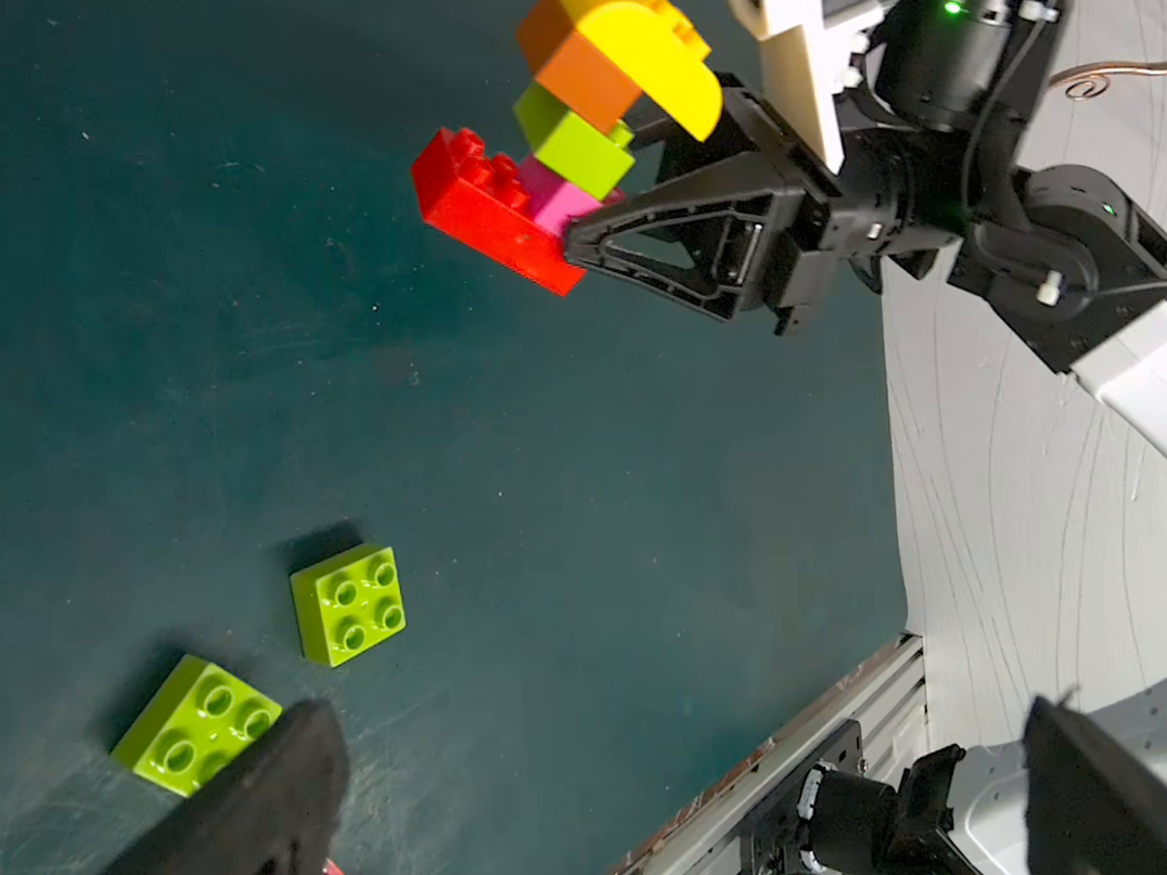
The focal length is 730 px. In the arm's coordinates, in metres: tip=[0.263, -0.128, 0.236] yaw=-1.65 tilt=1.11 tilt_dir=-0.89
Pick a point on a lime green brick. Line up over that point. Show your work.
Lime green brick: at (206, 716)
Going straight down, the gripper lands at: (80, 604)
Offset right in the picture ≈ 0.031 m
Offset up in the picture ≈ -0.034 m
Picture right, in the arm's axes = (cos(yaw), sin(yaw)) = (cos(-1.65), sin(-1.65)) = (-0.079, -0.997)
Picture up, in the arm's axes = (-sin(yaw), cos(yaw)) = (0.997, -0.079)
Move = offset right · picture right + offset up · picture up = 0.031 · (-0.079, -0.997) + (-0.034) · (0.997, -0.079) = (-0.036, -0.028) m
New position = tip + move = (0.263, -0.128) + (-0.036, -0.028) = (0.227, -0.156) m
Length of the move = √((-0.036)² + (-0.028)²) = 0.046 m
Lined up before moving (within 0.02 m)? 0.046 ≥ 0.02, so no
